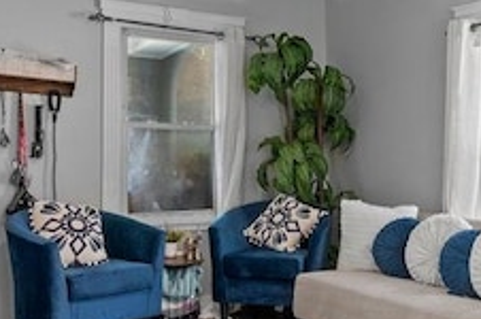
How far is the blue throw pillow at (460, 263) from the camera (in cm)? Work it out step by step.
Opposite edges: (462, 230), (458, 296)
Physical size ~ 34.0 cm
Size in the image = sqrt((462 - 458)**2 + (296 - 230)**2) = 66 px
Focal length ~ 650 px
Distance = focal length * physical size / size in the image = 650 * 34.0 / 66 = 334.8 cm
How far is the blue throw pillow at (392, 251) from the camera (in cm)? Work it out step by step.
Opposite edges: (401, 217), (401, 278)
Physical size ~ 36.2 cm
Size in the image = 278 - 217 = 61 px
Distance = focal length * physical size / size in the image = 650 * 36.2 / 61 = 385.7 cm
